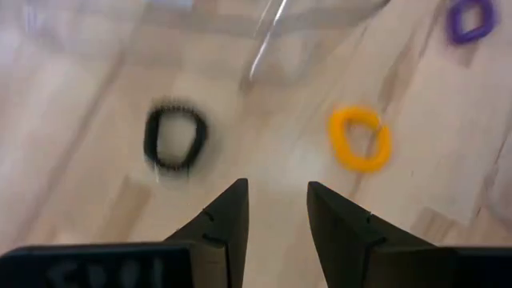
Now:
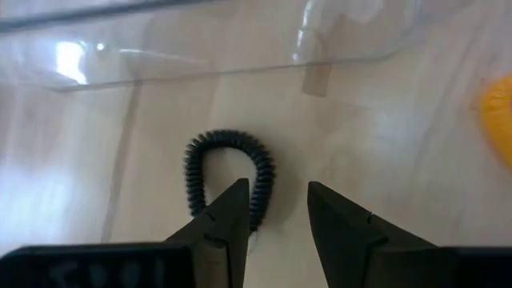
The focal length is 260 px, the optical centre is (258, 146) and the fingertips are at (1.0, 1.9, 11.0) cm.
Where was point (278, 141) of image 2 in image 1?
[213, 119]
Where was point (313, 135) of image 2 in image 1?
[237, 121]
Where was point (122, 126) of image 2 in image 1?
[97, 90]
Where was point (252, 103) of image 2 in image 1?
[203, 92]
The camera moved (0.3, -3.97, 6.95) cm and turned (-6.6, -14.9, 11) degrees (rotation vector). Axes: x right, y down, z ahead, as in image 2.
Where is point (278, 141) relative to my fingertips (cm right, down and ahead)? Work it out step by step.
In image 1: (213, 119)
Lens distortion: small
Corrected for the turn = (213, 119) rotated by (6.6, 14.9, -11) degrees = (273, 92)
Shift in y = 92 - 141 = -49 px
Pixels from centre = 92 - 146 = -54 px
Depth = (focal length * move down - pixels from centre * move ahead) / shift = (260 * (-3.97) - (-54) * 6.95) / (-49) = (-1032.2 - (-375.3)) / (-49) = -656.9 / (-49) = 13.4 cm
Right of the camera = (x - centre x) * depth / focal length = (278 - 258) * 13.4 / 260 = 1.0 cm
Down from the camera = (y - centre y) * depth / focal length = (141 - 146) * 13.4 / 260 = -0.3 cm
Offset = (right, down, depth) - fingertips = (1.0, -0.3, 13.4) - (1.0, 1.9, 11.0) = (0.0, -2.2, 2.4) cm
Between the fingers? no
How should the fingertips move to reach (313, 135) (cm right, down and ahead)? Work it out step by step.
In image 1: (237, 121)
Lens distortion: small
Corrected for the turn = (237, 121) rotated by (6.6, 14.9, -11) degrees = (298, 88)
Shift in y = 88 - 135 = -47 px
Pixels from centre = 88 - 146 = -58 px
Depth = (focal length * move down - pixels from centre * move ahead) / shift = (260 * (-3.97) - (-58) * 6.95) / (-47) = (-1032.2 - (-403.1)) / (-47) = -629.1 / (-47) = 13.4 cm
Right of the camera = (x - centre x) * depth / focal length = (313 - 258) * 13.4 / 260 = 2.8 cm
Down from the camera = (y - centre y) * depth / focal length = (135 - 146) * 13.4 / 260 = -0.6 cm
Offset = (right, down, depth) - fingertips = (2.8, -0.6, 13.4) - (1.0, 1.9, 11.0) = (1.8, -2.5, 2.4) cm
Between the fingers? no
